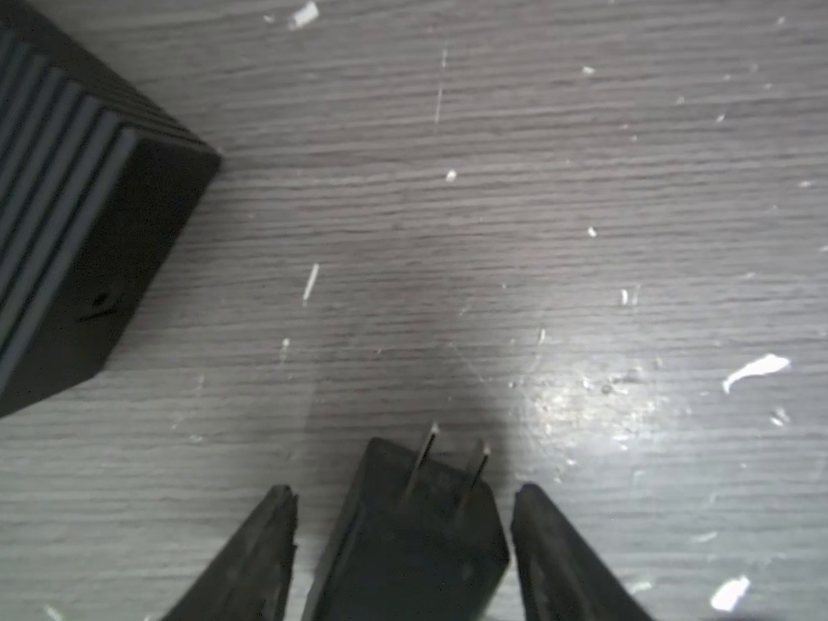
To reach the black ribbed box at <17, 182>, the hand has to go left.
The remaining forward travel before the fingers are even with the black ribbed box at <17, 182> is 1.0 cm.
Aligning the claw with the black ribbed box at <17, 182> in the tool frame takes 6.8 cm to the left and 7.2 cm up.
